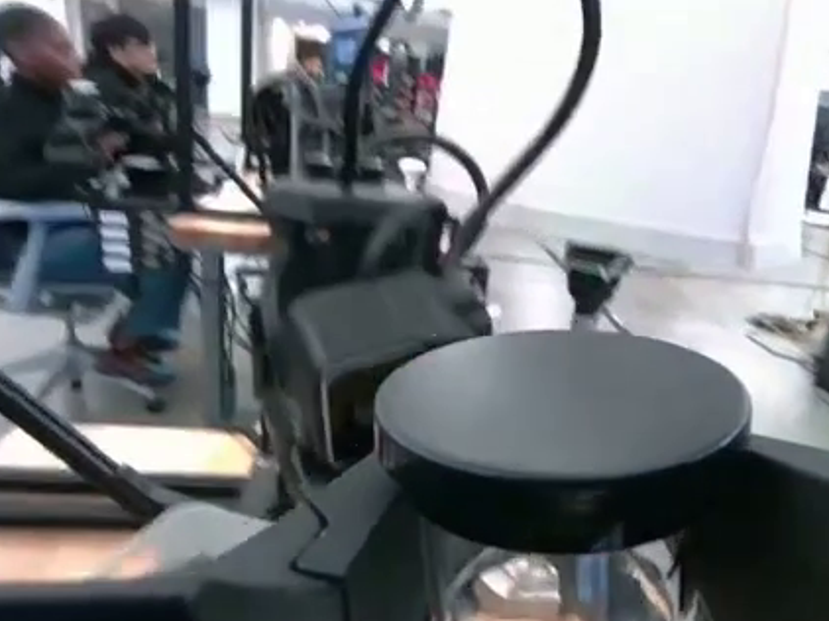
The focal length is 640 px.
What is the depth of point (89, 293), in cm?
212.0
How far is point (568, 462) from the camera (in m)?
0.071
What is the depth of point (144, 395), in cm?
236.7
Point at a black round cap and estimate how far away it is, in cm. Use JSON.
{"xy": [558, 433], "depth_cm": 7.7}
